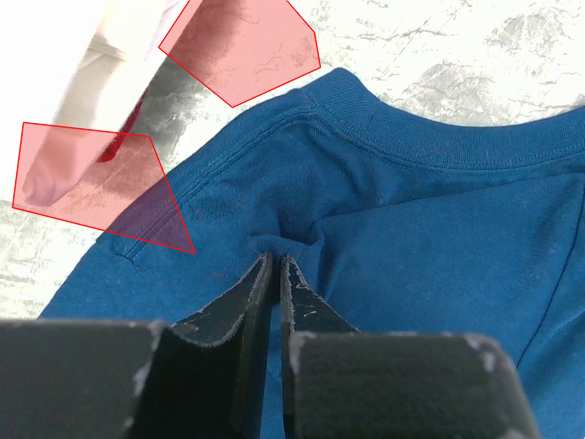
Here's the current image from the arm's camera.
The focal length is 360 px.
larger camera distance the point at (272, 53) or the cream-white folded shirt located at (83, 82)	The point at (272, 53)
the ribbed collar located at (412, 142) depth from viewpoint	179 mm
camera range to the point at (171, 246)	176 mm
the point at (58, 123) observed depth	107 mm
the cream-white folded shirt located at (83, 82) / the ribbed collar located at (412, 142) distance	143 mm
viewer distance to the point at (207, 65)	171 mm
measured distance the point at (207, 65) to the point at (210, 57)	4 mm
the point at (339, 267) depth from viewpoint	180 mm
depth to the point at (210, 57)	171 mm
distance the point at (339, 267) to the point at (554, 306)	125 mm
